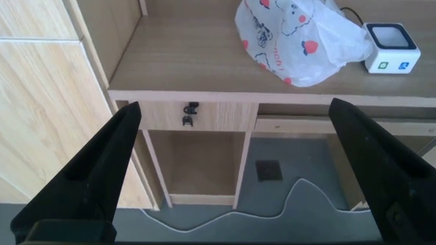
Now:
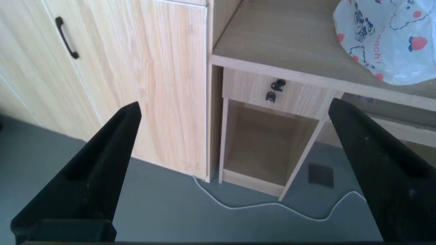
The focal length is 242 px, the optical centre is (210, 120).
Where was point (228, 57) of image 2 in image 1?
[128, 89]
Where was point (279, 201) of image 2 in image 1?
[234, 209]
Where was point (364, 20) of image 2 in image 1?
[261, 25]
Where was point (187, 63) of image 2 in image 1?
[84, 103]
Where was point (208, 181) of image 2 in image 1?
[157, 209]
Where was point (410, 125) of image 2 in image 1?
[328, 120]
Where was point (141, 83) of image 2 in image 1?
[39, 133]
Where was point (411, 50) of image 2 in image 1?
[306, 54]
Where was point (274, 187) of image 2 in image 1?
[225, 197]
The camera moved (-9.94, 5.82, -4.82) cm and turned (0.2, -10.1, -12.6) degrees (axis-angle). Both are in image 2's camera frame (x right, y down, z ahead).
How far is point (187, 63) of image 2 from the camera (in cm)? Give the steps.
Match in image 1: (84, 103)
Lens distortion: small
Corrected for the turn = (84, 103) rotated by (-0.2, 10.1, 12.6) degrees = (140, 84)
Parallax in x = 140 - 187 = -47 px
Pixels from centre = 140 - 210 = -70 px
Depth = (focal length * move right - pixels from centre * move ahead) / parallax = (242 * (-9.94) - (-70) * (-4.82)) / (-47) = (-2405.48 - 337.4) / (-47) = -2742.88 / (-47) = 58.4 cm
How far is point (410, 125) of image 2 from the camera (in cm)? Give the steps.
Match in image 1: (328, 120)
Lens distortion: small
Corrected for the turn = (328, 120) rotated by (-0.2, 10.1, 12.6) degrees = (383, 155)
Parallax in y = 155 - 125 = 30 px
Pixels from centre = 155 - 120 = 35 px
Depth = (focal length * move down - pixels from centre * move ahead) / parallax = (242 * 5.82 - 35 * (-4.82)) / 30 = (1408.44 - (-168.7)) / 30 = 1577.14 / 30 = 52.6 cm
